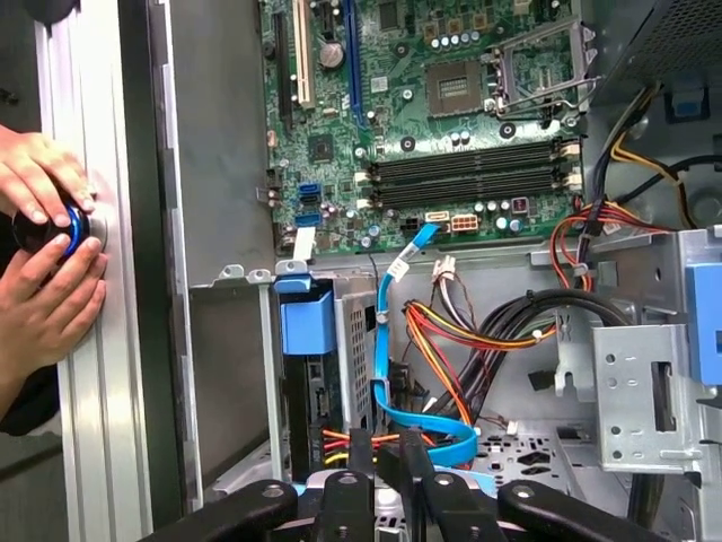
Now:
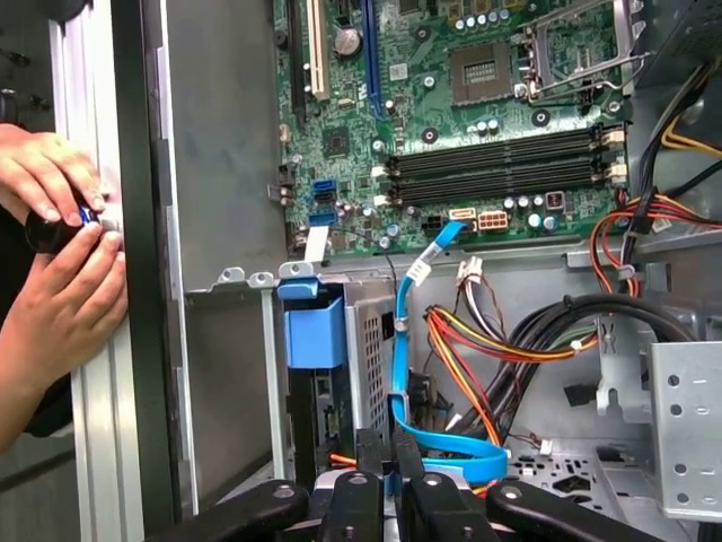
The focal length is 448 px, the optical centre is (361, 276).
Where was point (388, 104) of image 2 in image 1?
[369, 114]
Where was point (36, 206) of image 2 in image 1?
[23, 207]
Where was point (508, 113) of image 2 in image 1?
[478, 125]
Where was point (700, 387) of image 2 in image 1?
[630, 363]
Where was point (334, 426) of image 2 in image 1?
[325, 405]
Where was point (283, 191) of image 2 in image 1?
[271, 193]
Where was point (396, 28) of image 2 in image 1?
[377, 44]
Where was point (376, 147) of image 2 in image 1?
[358, 153]
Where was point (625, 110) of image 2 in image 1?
[581, 125]
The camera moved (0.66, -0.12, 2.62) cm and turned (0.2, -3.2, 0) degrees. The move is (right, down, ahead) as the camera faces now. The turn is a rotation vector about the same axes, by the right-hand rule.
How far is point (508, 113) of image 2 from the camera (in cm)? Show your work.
In image 1: (478, 125)
Lens distortion: small
Corrected for the turn = (478, 125) rotated by (-0.2, 3.2, 0) degrees = (505, 124)
Shift in y = 124 - 113 = 11 px
Pixels from centre = 124 - 276 = -152 px
Depth = (focal length · move down - pixels from centre · move ahead) / shift = (448 · (-0.12) - (-152) · 2.62) / 11 = (-53.76 - (-398.24)) / 11 = 344.48 / 11 = 31.3 cm
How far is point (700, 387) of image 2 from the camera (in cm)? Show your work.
In image 1: (630, 363)
Lens distortion: small
Corrected for the turn = (630, 363) rotated by (-0.2, 3.2, 0) degrees = (665, 368)
Shift in x = 665 - 700 = -35 px
Pixels from centre = 665 - 361 = 304 px
Depth = (focal length · move right - pixels from centre · move ahead) / shift = (448 · 0.66 - 304 · 2.62) / (-35) = (295.68 - 796.48) / (-35) = -500.8 / (-35) = 14.3 cm
